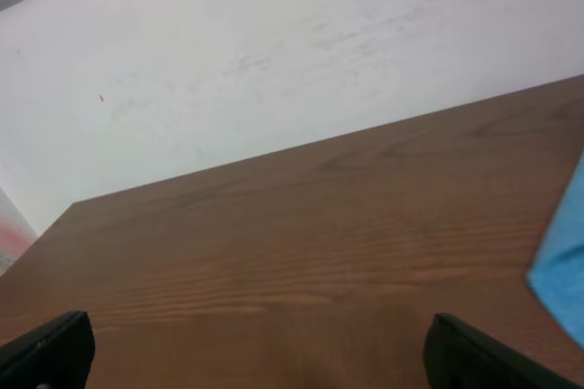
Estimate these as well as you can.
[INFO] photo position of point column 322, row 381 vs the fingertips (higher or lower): Lower
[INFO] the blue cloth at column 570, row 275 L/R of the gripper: Right
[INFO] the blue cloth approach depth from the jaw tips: 13.9cm
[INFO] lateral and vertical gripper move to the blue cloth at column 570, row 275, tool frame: Right: 22.7cm, down: 8.9cm
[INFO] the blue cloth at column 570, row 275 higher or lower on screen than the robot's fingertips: Higher
